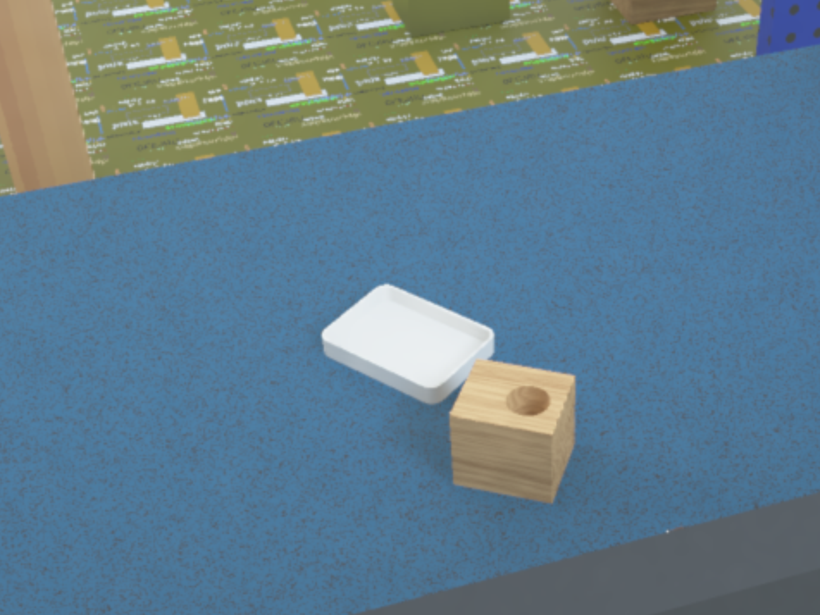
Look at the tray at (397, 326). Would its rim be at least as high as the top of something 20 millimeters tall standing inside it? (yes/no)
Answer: no
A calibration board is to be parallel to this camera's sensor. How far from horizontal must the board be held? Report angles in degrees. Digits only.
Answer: 52
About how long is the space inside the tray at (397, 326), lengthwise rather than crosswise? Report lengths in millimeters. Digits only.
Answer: 109
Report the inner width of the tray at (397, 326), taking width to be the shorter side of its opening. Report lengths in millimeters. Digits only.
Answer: 78
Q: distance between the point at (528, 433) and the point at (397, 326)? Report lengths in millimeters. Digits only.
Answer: 223
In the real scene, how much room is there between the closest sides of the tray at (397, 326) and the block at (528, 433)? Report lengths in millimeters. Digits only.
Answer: 40
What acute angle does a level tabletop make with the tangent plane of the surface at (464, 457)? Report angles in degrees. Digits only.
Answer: 90
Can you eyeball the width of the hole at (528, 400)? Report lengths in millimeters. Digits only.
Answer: 31
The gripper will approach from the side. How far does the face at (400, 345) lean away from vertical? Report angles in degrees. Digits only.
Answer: 90
